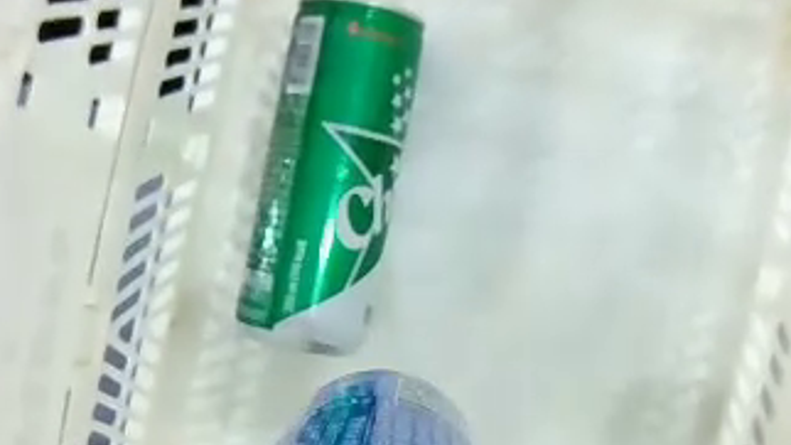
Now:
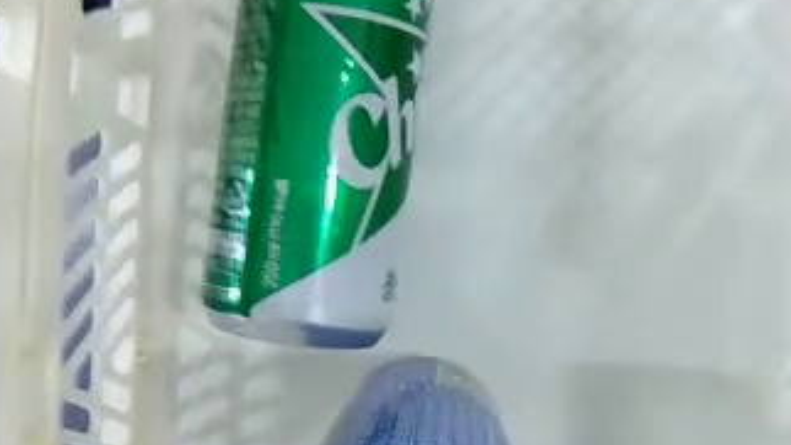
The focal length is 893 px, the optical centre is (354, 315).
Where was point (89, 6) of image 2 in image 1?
[165, 91]
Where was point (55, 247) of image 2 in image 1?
[119, 243]
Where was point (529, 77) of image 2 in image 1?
[477, 172]
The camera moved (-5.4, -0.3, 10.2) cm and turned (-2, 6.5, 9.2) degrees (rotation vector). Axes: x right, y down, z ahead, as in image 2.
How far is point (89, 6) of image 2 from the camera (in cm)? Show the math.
In image 1: (165, 91)
Lens distortion: too large to triangulate
Depth ≈ 20.1 cm
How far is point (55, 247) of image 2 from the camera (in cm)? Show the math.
In image 1: (119, 243)
Lens distortion: too large to triangulate
Depth ≈ 19.6 cm
